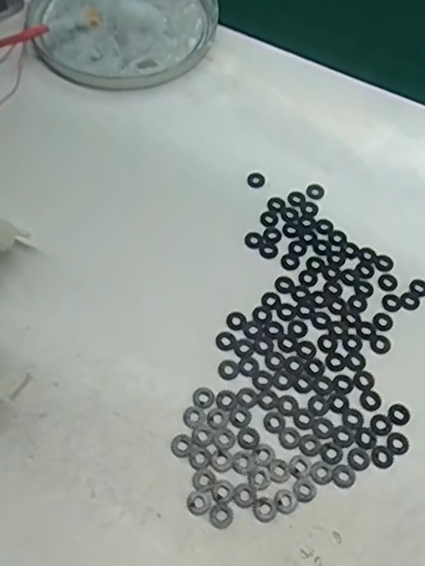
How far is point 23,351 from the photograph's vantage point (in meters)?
0.284

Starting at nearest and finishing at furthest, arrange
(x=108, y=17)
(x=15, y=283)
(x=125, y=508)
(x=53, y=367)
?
(x=125, y=508) → (x=53, y=367) → (x=15, y=283) → (x=108, y=17)

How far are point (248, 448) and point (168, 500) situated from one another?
4.4 centimetres

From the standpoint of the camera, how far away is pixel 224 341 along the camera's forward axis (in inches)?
11.46

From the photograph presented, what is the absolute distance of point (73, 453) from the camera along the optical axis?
0.860 feet

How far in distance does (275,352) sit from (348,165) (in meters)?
0.136

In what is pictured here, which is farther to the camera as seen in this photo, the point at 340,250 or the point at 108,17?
the point at 108,17

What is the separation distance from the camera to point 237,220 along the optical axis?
1.079 feet

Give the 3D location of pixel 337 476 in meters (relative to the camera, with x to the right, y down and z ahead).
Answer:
(0.058, 0.090, 0.258)

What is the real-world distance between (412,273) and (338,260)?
42mm

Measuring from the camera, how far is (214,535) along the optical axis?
0.805 ft

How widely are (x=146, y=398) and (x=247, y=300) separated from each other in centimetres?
7.5

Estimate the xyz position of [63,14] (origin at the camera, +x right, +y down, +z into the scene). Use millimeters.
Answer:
(-105, -189, 404)

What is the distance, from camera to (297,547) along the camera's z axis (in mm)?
244

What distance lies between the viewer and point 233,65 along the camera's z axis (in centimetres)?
38.9

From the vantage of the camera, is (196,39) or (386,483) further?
(196,39)

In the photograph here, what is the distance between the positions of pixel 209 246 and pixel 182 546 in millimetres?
159

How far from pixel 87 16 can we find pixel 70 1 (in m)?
0.025

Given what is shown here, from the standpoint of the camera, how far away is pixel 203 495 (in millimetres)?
253

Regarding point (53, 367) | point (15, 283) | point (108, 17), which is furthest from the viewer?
point (108, 17)

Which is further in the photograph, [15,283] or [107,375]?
[15,283]

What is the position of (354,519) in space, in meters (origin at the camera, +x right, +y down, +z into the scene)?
(0.065, 0.108, 0.251)

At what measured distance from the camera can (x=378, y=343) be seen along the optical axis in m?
0.292
